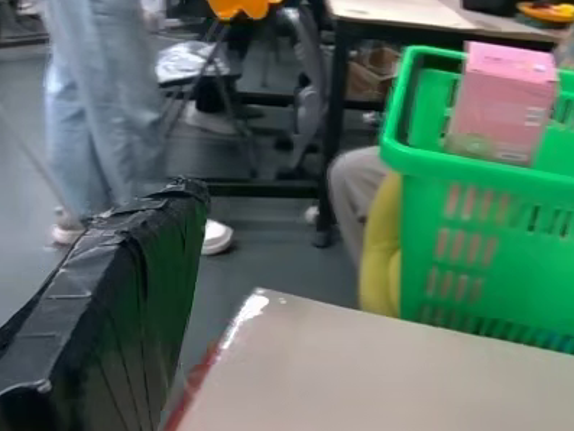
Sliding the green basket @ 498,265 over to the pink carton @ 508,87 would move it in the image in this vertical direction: up.
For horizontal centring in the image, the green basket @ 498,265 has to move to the left.
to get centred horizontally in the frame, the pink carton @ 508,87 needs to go left.
